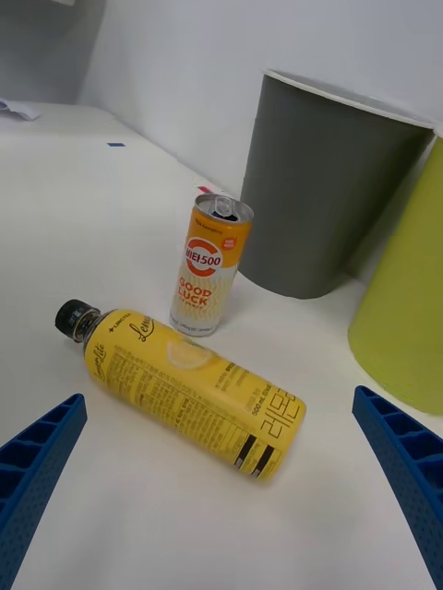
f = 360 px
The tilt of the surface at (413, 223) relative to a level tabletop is 85°.
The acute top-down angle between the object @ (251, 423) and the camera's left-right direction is 27°.
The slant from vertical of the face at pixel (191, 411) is 27°.
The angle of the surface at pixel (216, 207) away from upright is 84°.
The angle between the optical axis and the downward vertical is 54°.
